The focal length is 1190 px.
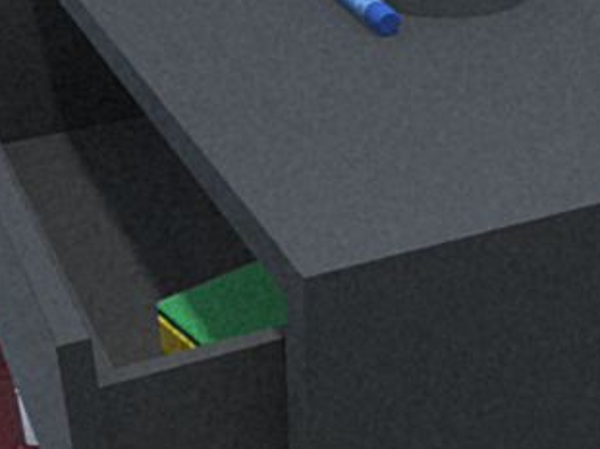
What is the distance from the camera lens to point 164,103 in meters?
0.495

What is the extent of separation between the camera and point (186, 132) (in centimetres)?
47.2

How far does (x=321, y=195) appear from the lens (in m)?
0.426

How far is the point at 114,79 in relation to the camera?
2.603 feet

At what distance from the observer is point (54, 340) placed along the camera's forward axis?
386mm

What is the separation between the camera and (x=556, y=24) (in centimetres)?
56.2

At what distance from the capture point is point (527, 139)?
18.14 inches
